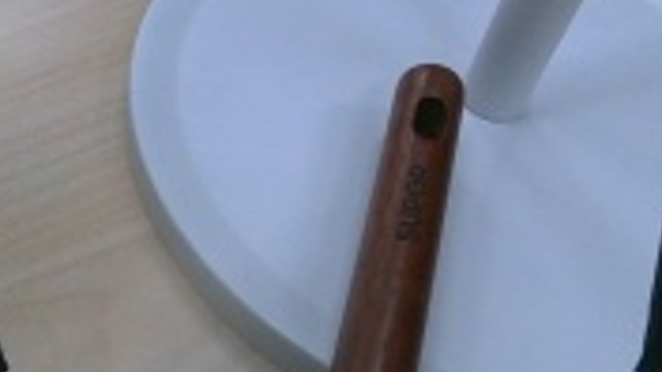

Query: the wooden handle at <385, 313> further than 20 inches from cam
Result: nope
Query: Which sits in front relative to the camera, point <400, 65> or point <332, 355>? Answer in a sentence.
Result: That's point <332, 355>.
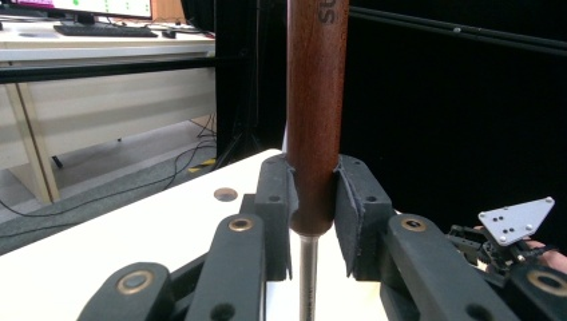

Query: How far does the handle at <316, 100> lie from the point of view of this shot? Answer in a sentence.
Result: The camera is 3.4 inches from the handle at <316, 100>.
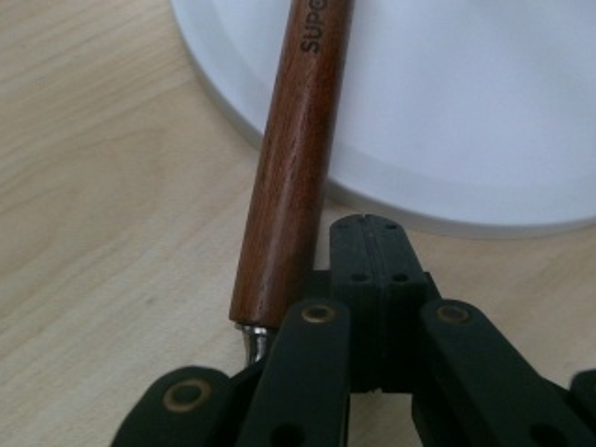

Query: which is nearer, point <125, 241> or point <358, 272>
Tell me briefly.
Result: Going with point <358, 272>.
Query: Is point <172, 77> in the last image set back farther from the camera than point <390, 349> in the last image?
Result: yep
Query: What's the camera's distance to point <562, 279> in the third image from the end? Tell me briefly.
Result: Roughly 8.1 inches from the viewpoint.
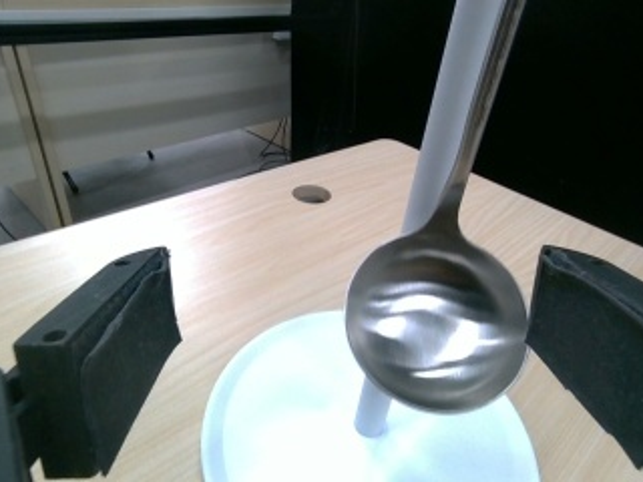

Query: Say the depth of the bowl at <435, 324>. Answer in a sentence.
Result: Its depth is about 6.4 inches.
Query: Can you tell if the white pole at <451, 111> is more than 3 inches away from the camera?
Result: yep
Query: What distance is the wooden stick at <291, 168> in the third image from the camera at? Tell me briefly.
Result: 3.4 inches or so.
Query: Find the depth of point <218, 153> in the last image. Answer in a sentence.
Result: Its depth is about 80.4 inches.
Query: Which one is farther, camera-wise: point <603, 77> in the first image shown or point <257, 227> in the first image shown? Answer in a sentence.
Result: Point <603, 77> in the first image shown is deeper.
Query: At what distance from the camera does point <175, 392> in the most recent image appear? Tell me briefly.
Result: 11.3 inches, roughly.
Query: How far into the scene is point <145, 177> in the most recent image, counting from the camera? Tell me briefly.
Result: 69.6 inches.
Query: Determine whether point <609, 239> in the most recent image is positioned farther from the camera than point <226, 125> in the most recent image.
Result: nope
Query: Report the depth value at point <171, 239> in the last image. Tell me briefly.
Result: Approximately 16.9 inches.
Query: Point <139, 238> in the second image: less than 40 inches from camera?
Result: yep
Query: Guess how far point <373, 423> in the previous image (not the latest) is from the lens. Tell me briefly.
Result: 3.8 inches from the camera.
